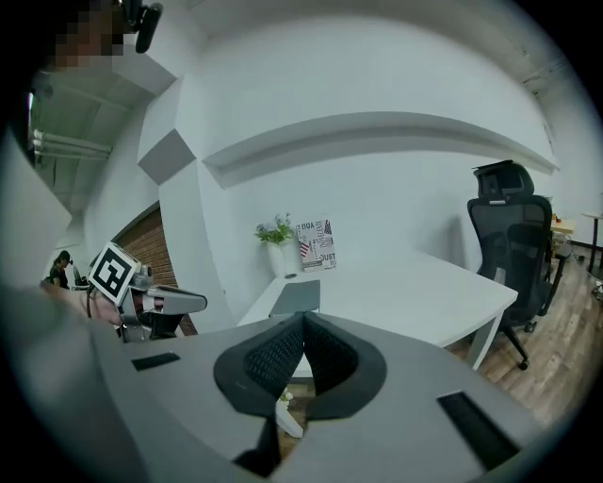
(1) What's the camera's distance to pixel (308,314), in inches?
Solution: 4.0in
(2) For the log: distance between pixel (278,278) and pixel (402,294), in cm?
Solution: 56.4cm
